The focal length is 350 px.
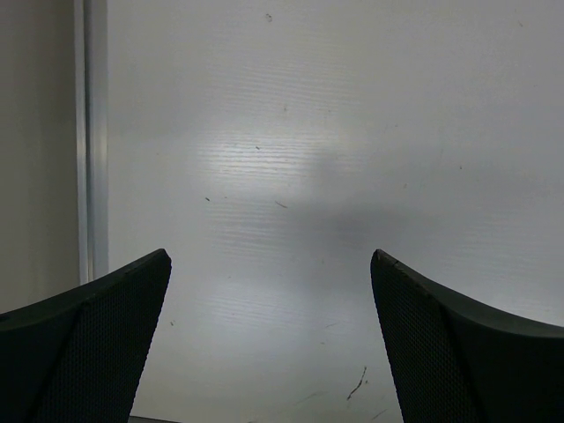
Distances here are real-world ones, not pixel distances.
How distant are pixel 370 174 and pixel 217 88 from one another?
16.2 centimetres

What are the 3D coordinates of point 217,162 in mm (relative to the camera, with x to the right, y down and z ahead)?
(-62, -50, 330)

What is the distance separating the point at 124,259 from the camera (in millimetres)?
353

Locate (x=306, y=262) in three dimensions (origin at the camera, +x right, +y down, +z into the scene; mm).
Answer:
(23, 45, 333)

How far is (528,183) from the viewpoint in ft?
0.995

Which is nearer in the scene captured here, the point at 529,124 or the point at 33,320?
the point at 33,320

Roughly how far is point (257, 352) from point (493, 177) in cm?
27.8

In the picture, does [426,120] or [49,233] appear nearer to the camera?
[426,120]

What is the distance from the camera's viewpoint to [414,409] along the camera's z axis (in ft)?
0.321

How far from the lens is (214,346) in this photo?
1.164ft

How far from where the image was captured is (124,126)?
335 millimetres

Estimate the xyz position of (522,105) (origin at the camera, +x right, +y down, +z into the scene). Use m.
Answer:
(0.208, -0.095, 0.296)

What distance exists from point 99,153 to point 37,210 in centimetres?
9.3

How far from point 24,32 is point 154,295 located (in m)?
0.352

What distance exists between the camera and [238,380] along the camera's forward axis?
35.7 centimetres

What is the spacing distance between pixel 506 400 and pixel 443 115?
0.949 ft

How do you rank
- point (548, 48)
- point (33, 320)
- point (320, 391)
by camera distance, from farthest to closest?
point (320, 391) → point (548, 48) → point (33, 320)

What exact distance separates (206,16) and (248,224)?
195 mm

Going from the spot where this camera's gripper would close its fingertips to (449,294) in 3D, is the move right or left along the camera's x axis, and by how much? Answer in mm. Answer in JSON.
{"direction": "right", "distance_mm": 52}

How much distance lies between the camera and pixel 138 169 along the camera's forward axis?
0.339 meters

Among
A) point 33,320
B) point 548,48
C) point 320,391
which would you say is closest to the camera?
point 33,320

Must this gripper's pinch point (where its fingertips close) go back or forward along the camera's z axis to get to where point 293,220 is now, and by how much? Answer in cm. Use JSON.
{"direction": "forward", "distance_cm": 18.0}

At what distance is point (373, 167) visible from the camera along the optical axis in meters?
0.315

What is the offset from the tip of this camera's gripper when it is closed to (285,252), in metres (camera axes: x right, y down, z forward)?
(0.010, 0.020, 0.185)

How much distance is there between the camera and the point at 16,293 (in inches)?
14.68

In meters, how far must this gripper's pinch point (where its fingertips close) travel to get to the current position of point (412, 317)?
0.068

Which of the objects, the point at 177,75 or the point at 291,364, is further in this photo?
the point at 291,364
